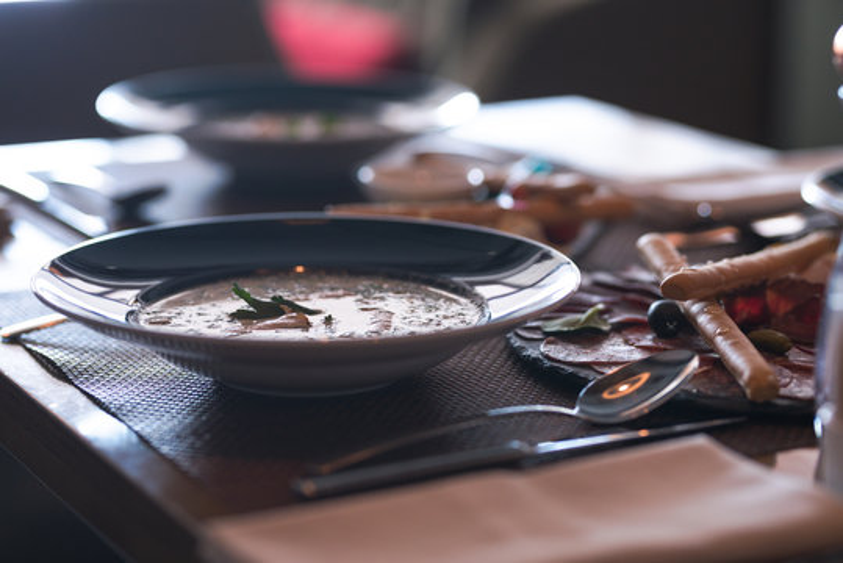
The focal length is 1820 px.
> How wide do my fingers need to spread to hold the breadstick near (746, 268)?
0.6 inches
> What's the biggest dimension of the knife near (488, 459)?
7.4 inches
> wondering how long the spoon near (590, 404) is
7.0 inches
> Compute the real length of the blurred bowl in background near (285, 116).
11.7 inches
